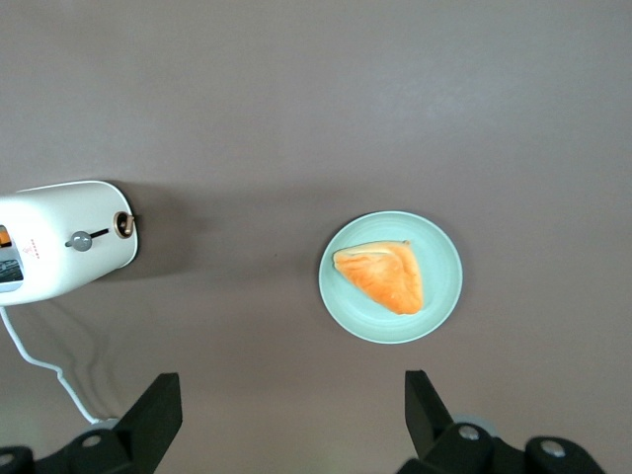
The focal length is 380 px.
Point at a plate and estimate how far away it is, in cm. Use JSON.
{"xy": [365, 318], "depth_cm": 56.7}
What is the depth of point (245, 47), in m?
0.504
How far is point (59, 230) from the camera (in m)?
0.434
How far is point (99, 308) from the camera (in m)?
0.626
